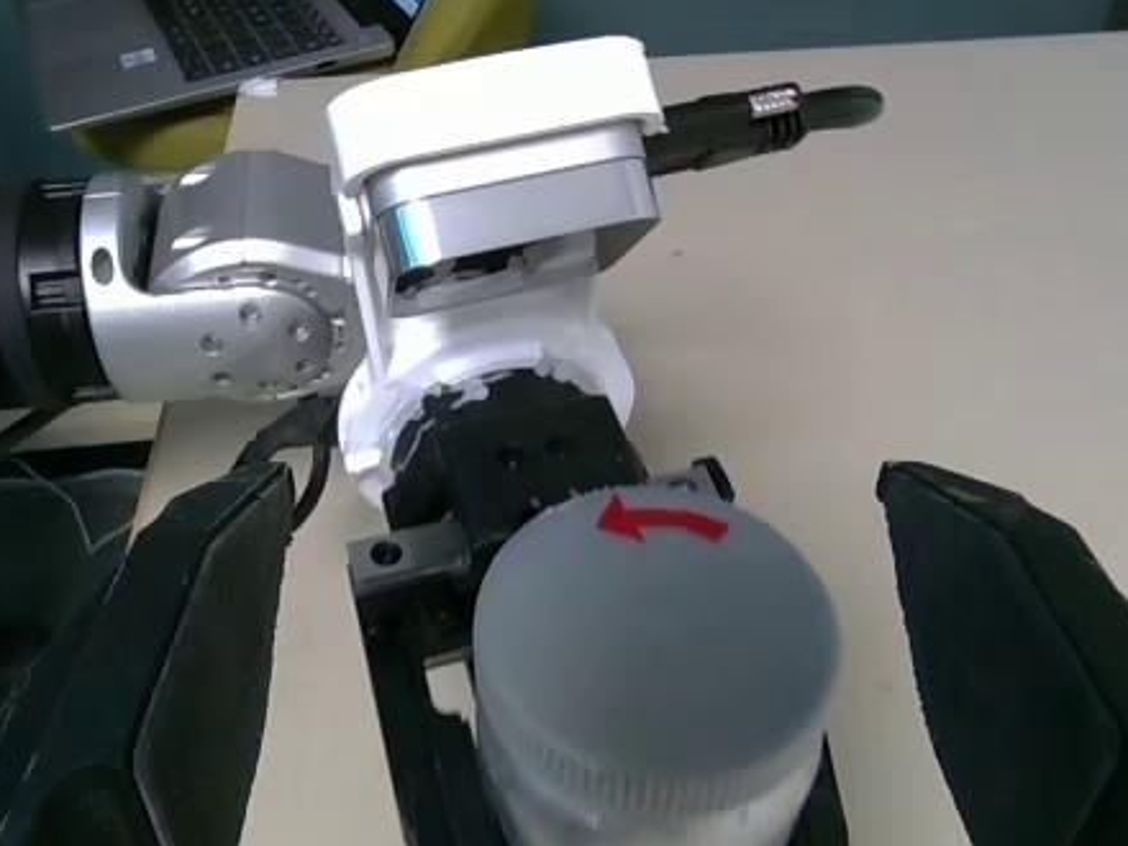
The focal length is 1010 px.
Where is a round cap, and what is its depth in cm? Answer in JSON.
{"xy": [657, 647], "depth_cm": 13.4}
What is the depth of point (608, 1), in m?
1.023
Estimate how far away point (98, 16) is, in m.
0.682
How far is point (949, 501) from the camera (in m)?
0.106
